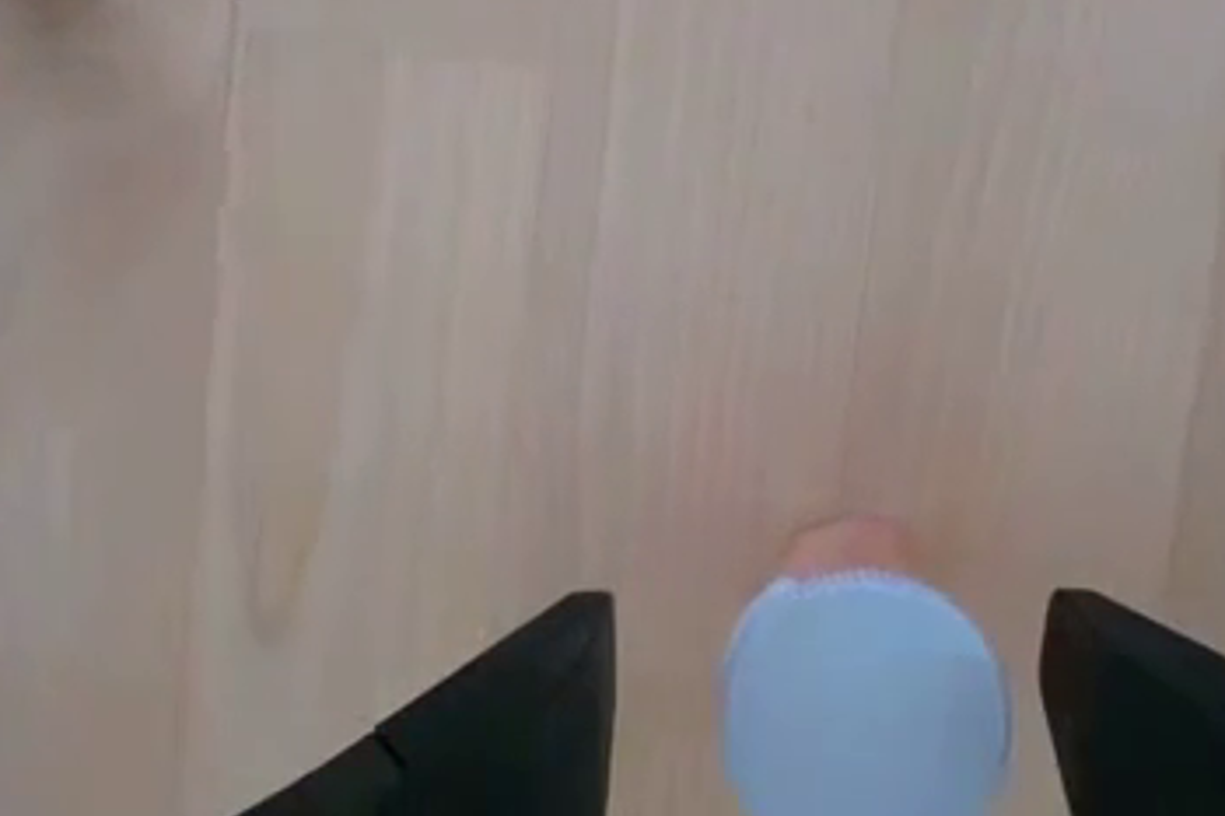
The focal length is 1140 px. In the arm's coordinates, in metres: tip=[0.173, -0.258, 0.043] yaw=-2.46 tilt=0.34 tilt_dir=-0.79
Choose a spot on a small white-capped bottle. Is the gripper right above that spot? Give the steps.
Small white-capped bottle: pixel (866, 716)
Spot straight below the gripper: (824, 653)
Error right in the picture ≈ 0.003 m
Error up in the picture ≈ -0.004 m
Picture right, in the arm's axes = (cos(yaw), sin(yaw)) = (cos(-2.46), sin(-2.46)) = (-0.777, -0.630)
Picture up, in the arm's axes = (-sin(yaw), cos(yaw)) = (0.630, -0.777)
Move = error right × picture right + error up × picture up = 0.003 × (-0.777, -0.630) + (-0.004) × (0.630, -0.777) = (-0.005, 0.001) m
New position = tip + move = (0.173, -0.258) + (-0.005, 0.001) = (0.168, -0.257) m
Length of the move = √((-0.005)² + 0.001²) = 0.005 m
Lined up (within 0.02 m)? 0.005 < 0.02, so yes
